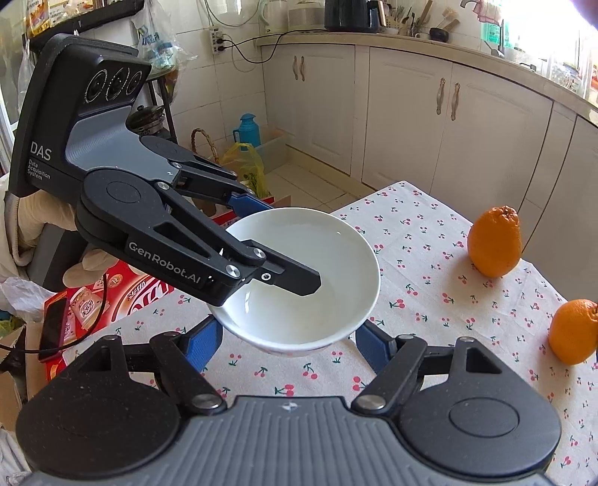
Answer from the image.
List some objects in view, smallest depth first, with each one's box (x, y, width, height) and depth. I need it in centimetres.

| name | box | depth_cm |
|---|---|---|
| orange fruit | [467, 206, 55, 72] | 27.0 |
| red snack box | [44, 261, 131, 120] | 50.0 |
| white kitchen cabinet | [430, 64, 122, 157] | 65.8 |
| white kitchen cabinet | [362, 48, 90, 145] | 89.4 |
| metal cooking pot | [126, 105, 38, 31] | 113.2 |
| yellow plastic bag | [221, 143, 50, 56] | 125.0 |
| white kitchen cabinet | [264, 44, 91, 130] | 128.1 |
| blue plastic bottle | [233, 113, 28, 35] | 148.9 |

